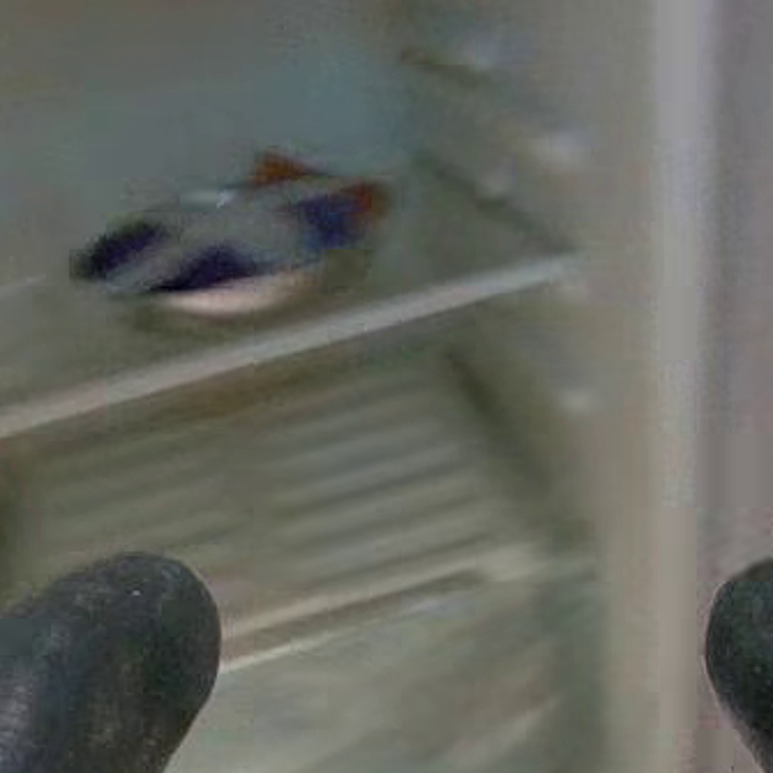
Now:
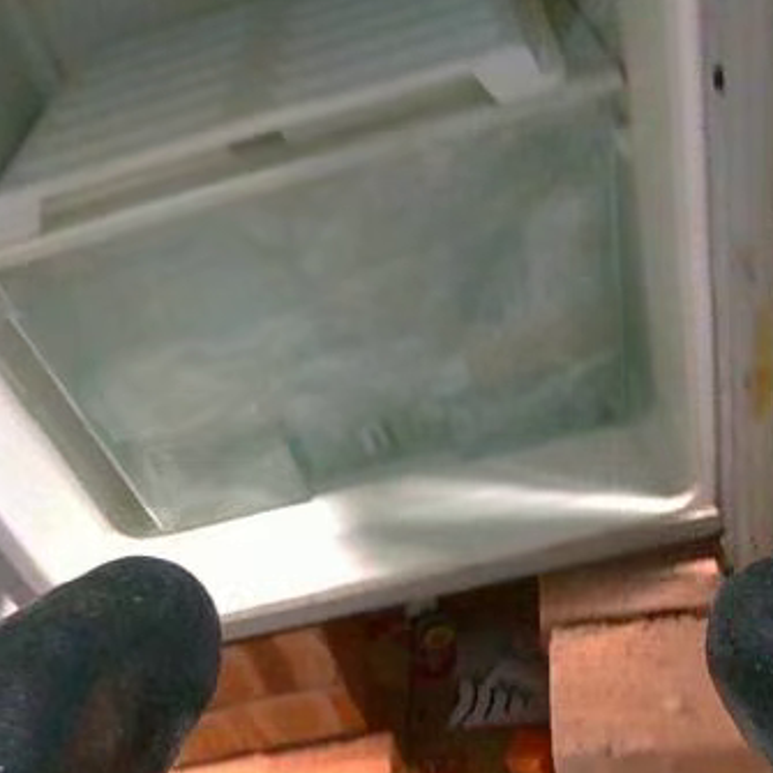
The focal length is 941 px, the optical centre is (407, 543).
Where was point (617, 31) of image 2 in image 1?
[599, 531]
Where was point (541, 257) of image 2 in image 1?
[518, 677]
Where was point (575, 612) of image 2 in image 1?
out of view
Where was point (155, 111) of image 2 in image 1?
hidden
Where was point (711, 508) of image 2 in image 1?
out of view
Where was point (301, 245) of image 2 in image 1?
[308, 691]
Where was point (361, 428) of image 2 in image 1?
out of view
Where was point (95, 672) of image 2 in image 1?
on the gripper
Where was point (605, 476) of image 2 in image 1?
out of view
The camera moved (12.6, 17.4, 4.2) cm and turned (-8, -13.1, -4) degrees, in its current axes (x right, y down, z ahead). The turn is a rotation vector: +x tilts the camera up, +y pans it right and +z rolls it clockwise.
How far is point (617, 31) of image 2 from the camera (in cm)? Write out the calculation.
Match in image 1: (599, 531)
Lens distortion: small
Without the rotation = (599, 531) rotated by (8, 13.1, 4) degrees = (848, 415)
Disparity in y = 415 - 31 = 384 px
Pixels from centre = 415 - 543 = -128 px
Depth = (focal length · move down - pixels from centre · move ahead) / disparity = (941 · 17.4 - (-128) · 4.2) / 384 = (16373.4 - (-537.6)) / 384 = 16911 / 384 = 44.0 cm
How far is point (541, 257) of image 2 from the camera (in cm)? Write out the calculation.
Match in image 1: (518, 677)
Lens distortion: small
Without the rotation = (518, 677) rotated by (8, 13.1, 4) degrees = (738, 563)
Disparity in y = 563 - 257 = 306 px
Pixels from centre = 563 - 543 = 20 px
Depth = (focal length · move down - pixels from centre · move ahead) / disparity = (941 · 17.4 - 20 · 4.2) / 306 = (16373.4 - 84) / 306 = 16289.4 / 306 = 53.2 cm
